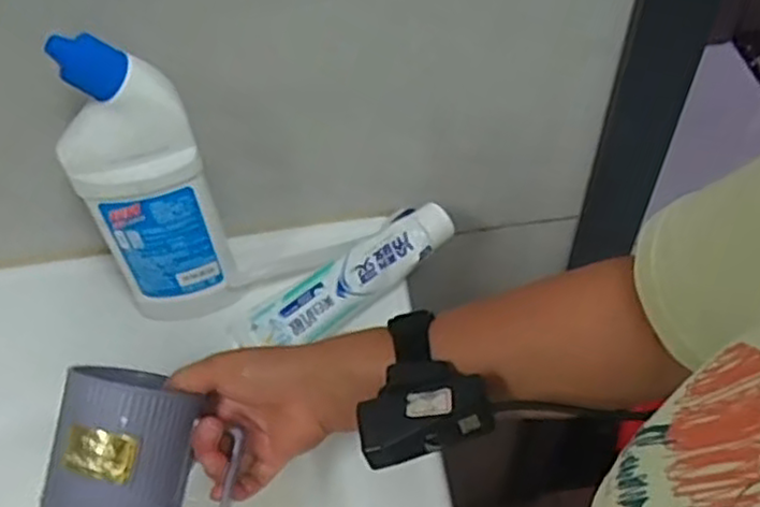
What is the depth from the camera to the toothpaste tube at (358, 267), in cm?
61.4
